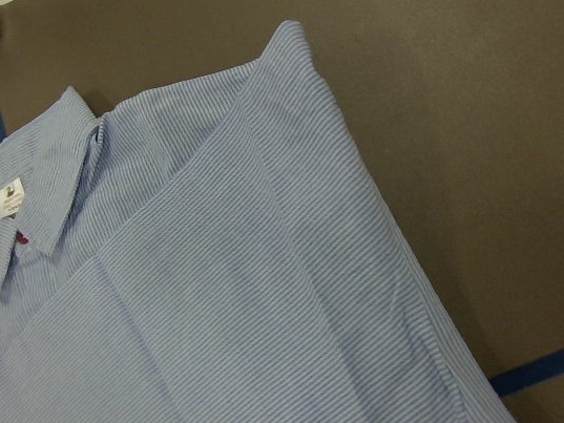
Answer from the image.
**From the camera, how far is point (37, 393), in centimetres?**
32.9 centimetres

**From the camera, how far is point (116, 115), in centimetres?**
33.5 centimetres

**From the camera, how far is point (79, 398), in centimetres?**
31.6 centimetres

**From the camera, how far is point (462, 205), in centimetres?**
25.7 centimetres

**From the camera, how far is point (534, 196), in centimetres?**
24.6 centimetres

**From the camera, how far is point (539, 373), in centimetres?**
23.3 centimetres

